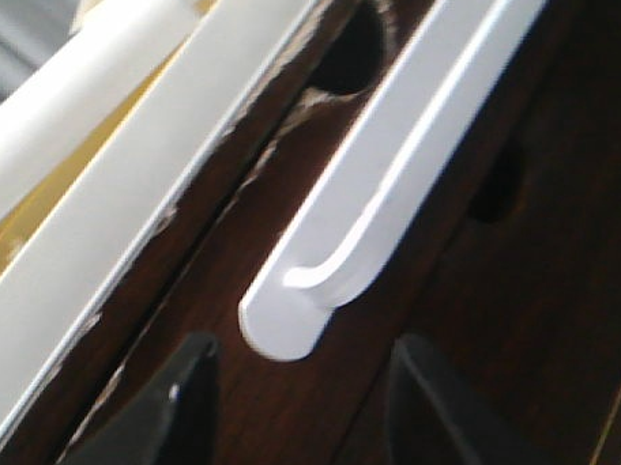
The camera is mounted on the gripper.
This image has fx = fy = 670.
Question: I need to know: is the long white handle at (x=411, y=123) over 30 cm from the camera?
A. Yes
B. No
Answer: B

Question: what depth is point (x=255, y=448) at
A. 47 cm
B. 22 cm
Answer: B

Question: Depth estimate for point (x=125, y=44), please.
A. 14 cm
B. 9 cm
C. 22 cm
Answer: C

Question: what is distance of point (x=407, y=344) to the camera
A. 11 cm
B. 6 cm
C. 21 cm
Answer: A

Question: Would you say point (x=240, y=407) sits under 37 cm away from the camera?
A. Yes
B. No
Answer: A

Question: How far are the long white handle at (x=411, y=123) and point (x=200, y=329) from each other?
A. 5 cm
B. 9 cm
C. 3 cm
Answer: B

